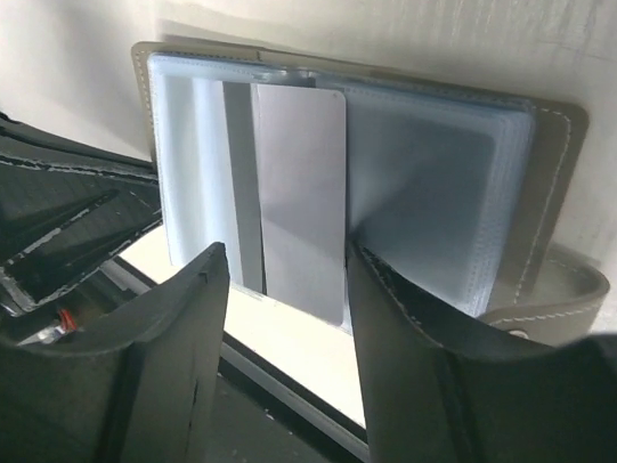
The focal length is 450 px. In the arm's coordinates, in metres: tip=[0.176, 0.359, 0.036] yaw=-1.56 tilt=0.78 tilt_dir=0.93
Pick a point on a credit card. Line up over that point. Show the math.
Credit card: pixel (301, 193)
Spot straight below the gripper: (319, 229)
Gap right in the picture ≈ -0.008 m
Gap up in the picture ≈ 0.013 m
Picture right, in the arm's axes = (cos(yaw), sin(yaw)) = (cos(-1.56), sin(-1.56)) = (0.011, -1.000)
Picture up, in the arm's axes = (-sin(yaw), cos(yaw)) = (1.000, 0.011)
Move = gap right × picture right + gap up × picture up = -0.008 × (0.011, -1.000) + 0.013 × (1.000, 0.011) = (0.013, 0.008) m
Goal = tip + move = (0.176, 0.359) + (0.013, 0.008) = (0.189, 0.367) m
Distance to move = √(0.013² + 0.008²) = 0.015 m
Lined up before moving (within 0.02 m)? 0.015 < 0.02, so yes
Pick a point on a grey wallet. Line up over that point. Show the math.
Grey wallet: pixel (542, 183)
Spot straight below the gripper: (319, 229)
Gap right in the picture ≈ 0.065 m
Gap up in the picture ≈ 0.033 m
Picture right, in the arm's axes = (cos(yaw), sin(yaw)) = (cos(-1.56), sin(-1.56)) = (0.011, -1.000)
Picture up, in the arm's axes = (-sin(yaw), cos(yaw)) = (1.000, 0.011)
Move = gap right × picture right + gap up × picture up = 0.065 × (0.011, -1.000) + 0.033 × (1.000, 0.011) = (0.034, -0.065) m
Goal = tip + move = (0.176, 0.359) + (0.034, -0.065) = (0.210, 0.294) m
Distance to move = √(0.034² + (-0.065)²) = 0.073 m
Lined up before moving (within 0.02 m)? 0.073 ≥ 0.02, so no
